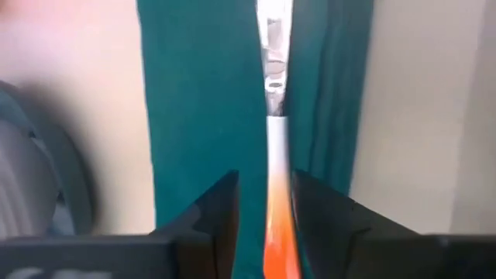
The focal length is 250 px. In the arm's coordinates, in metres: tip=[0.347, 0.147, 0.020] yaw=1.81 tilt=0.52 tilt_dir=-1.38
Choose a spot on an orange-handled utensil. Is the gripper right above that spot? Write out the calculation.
Orange-handled utensil: at (277, 194)
Going straight down, the gripper lands at: (286, 165)
Gap right in the picture ≈ -0.004 m
Gap up in the picture ≈ -0.017 m
Picture right, in the arm's axes = (cos(yaw), sin(yaw)) = (cos(1.81), sin(1.81)) = (-0.237, 0.972)
Picture up, in the arm's axes = (-sin(yaw), cos(yaw)) = (-0.972, -0.237)
Move = gap right × picture right + gap up × picture up = -0.004 × (-0.237, 0.972) + (-0.017) × (-0.972, -0.237) = (0.017, 0.000) m
Target = tip + move = (0.347, 0.147) + (0.017, 0.000) = (0.364, 0.147) m
Distance to move = √(0.017² + 0.000²) = 0.017 m
Lined up (within 0.02 m)? 0.017 < 0.02, so yes
